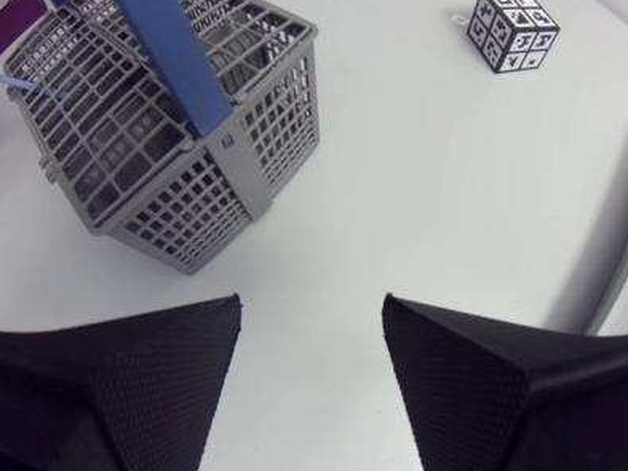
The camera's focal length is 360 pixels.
Operator: how far is the point at 194,288 from the cube at 515,29 in real life
Options: 33.2 centimeters | 18.1 centimeters
Robot: 33.2 centimeters
Operator: Now determine: the point at 389,168 or the point at 178,101, which is farther from the camera?
Options: the point at 178,101 | the point at 389,168
Robot: the point at 389,168
Operator: Less than 15 centimeters between the lens and the point at 368,409?
Options: Yes | No
Robot: No
